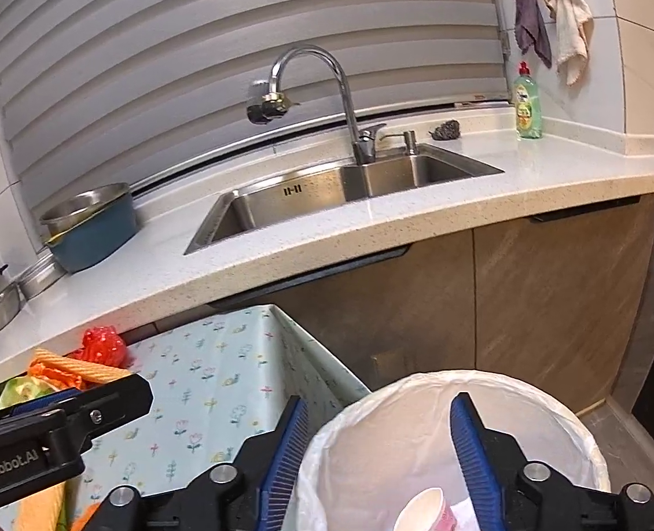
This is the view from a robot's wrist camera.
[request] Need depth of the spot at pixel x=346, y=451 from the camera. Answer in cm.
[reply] 29 cm
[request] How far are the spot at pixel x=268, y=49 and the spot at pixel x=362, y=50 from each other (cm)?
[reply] 26 cm
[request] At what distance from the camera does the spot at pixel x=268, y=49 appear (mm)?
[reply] 871 mm
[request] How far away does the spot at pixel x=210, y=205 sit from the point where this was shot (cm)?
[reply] 87 cm
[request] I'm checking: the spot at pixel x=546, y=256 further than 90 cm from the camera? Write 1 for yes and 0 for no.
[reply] 0
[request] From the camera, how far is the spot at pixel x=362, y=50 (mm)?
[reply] 905 mm
